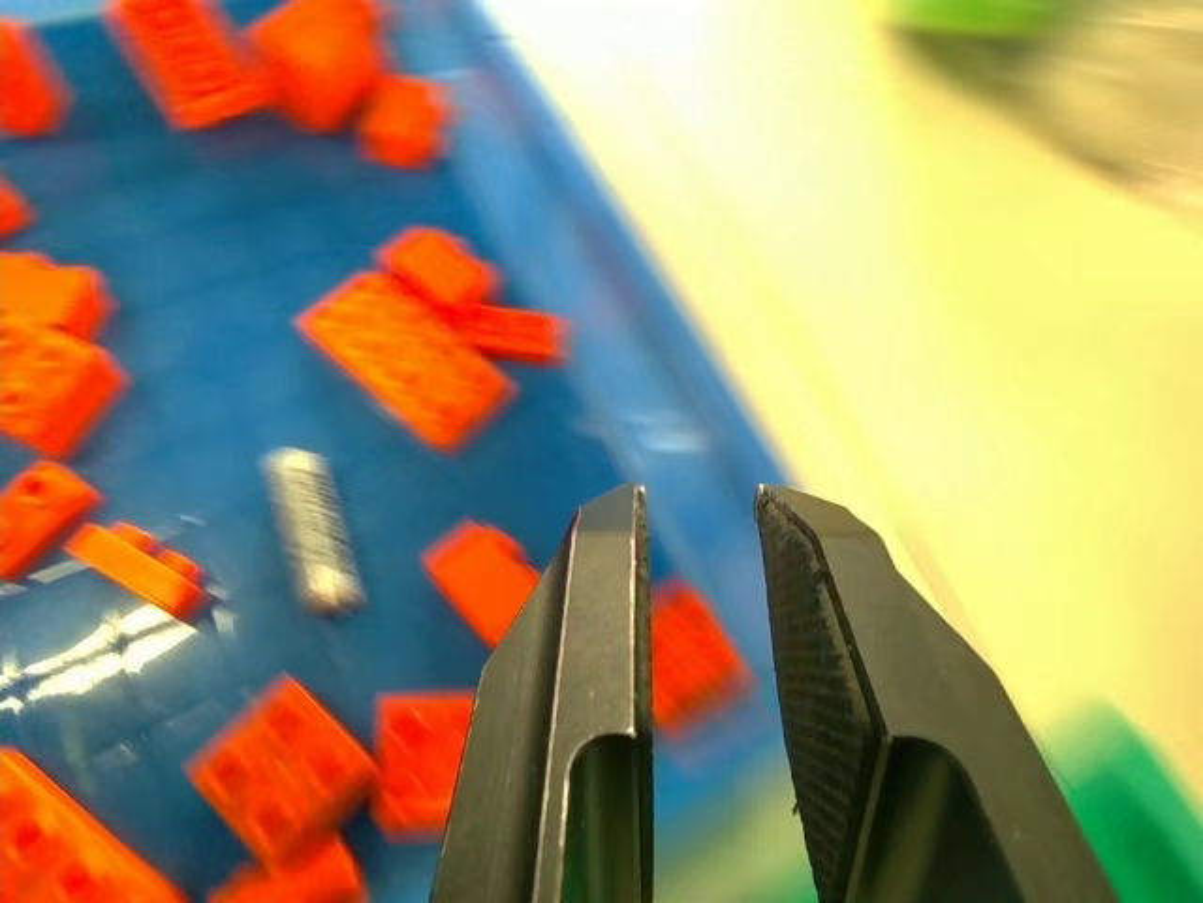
> If the battery near x=303, y=490 had to be moved to sit on the centre marker, should it go right or left?
1) right
2) left
1)
> If you convert top-origin pixel y to y-up coordinates using y' = height - y, which has the smaller y', the orange brick near x=286, y=776 or the battery near x=303, y=490?
1) the orange brick
2) the battery
1)
> Would you need to subtract from the orange brick near x=286, y=776's x-coordinate to reach the centre's x?
1) no
2) yes
1)
> Would the battery near x=303, y=490 get closer to the centre if the camera's view shifted left?
1) no
2) yes
2)
